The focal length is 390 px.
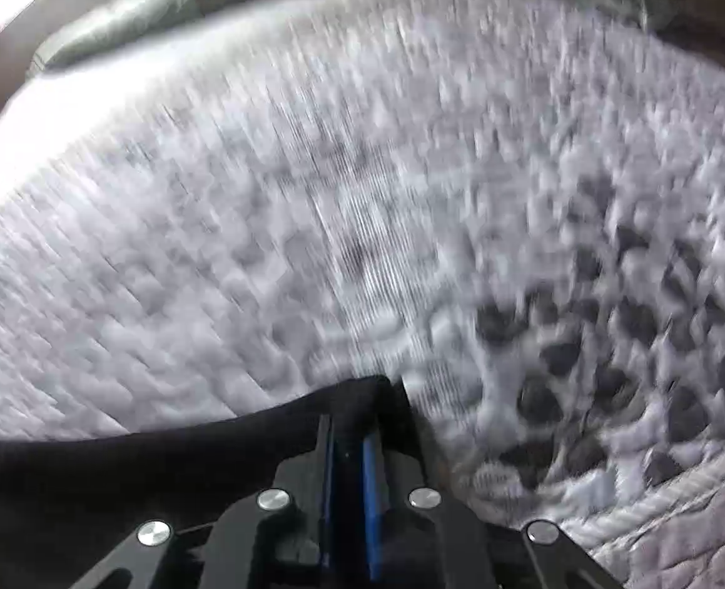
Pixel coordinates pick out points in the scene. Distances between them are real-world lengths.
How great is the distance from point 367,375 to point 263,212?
123 mm

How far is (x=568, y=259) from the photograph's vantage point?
170 mm

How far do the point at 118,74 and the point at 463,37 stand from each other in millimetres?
714

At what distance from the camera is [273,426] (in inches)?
6.26

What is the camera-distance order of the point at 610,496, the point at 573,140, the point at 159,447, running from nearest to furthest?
the point at 610,496, the point at 159,447, the point at 573,140

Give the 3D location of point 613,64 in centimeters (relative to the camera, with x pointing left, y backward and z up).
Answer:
(-22.4, -24.2, 21.2)

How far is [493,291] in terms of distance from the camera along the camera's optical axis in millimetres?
173

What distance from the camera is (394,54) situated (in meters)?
0.296

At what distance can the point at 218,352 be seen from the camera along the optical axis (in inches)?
7.48

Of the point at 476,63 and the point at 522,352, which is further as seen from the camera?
the point at 476,63

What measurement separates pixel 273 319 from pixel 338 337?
3.7cm

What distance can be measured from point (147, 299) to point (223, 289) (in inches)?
2.29

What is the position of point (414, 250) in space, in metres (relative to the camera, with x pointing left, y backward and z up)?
(-0.026, -0.190, 0.022)

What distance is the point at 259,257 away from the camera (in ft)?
0.696

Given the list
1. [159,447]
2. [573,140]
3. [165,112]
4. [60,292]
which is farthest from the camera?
[165,112]

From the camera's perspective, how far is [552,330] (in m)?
0.162

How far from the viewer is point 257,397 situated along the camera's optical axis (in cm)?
17.5

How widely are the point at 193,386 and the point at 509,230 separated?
18.1 centimetres

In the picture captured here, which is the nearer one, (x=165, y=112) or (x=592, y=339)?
(x=592, y=339)

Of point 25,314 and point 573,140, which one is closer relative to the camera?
point 573,140

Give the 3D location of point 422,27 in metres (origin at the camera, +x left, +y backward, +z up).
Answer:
(-0.063, -0.318, 0.273)

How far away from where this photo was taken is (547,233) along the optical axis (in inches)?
7.00

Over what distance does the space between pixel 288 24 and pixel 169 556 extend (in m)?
0.550
